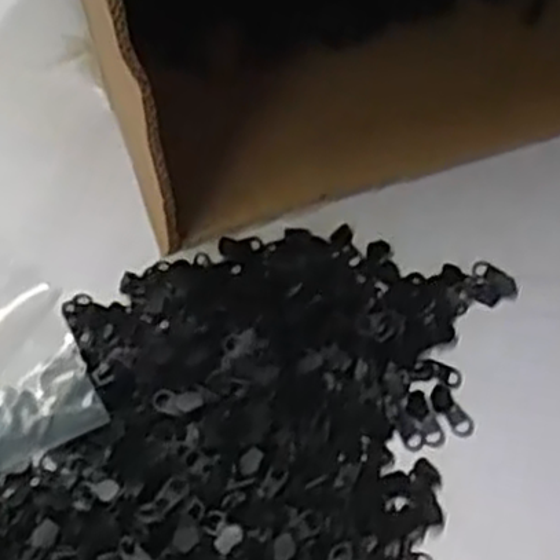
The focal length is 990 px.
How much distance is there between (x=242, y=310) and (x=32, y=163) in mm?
182

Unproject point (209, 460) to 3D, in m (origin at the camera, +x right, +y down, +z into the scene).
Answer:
(-0.032, 0.082, 0.466)

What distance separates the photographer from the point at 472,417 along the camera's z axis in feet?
1.607

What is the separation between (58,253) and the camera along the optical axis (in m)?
0.559

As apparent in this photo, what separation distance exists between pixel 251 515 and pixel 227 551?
0.018 m

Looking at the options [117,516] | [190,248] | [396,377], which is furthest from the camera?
[190,248]

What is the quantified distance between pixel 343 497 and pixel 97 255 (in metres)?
0.201

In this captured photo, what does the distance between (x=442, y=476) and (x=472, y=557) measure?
1.54 inches

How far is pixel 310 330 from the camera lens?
50.4 centimetres

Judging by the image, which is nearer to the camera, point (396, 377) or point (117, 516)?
point (117, 516)

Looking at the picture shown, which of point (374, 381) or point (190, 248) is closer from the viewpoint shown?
point (374, 381)

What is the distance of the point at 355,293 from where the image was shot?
1.711 ft

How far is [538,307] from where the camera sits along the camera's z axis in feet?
1.718

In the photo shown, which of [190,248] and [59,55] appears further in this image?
[59,55]

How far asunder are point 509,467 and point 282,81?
30.6 centimetres

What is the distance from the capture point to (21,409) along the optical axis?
49.2cm

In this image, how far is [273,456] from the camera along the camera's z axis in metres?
0.466

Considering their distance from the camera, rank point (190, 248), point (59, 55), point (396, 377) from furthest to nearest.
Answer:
point (59, 55), point (190, 248), point (396, 377)

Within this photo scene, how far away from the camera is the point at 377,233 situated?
54.4cm

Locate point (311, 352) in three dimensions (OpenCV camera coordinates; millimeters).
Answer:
(16, 36, 499)

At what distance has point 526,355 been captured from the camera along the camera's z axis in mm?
510

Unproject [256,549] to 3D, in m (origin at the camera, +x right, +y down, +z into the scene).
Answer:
(-0.010, 0.117, 0.444)

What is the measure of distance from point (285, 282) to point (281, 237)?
1.62 inches
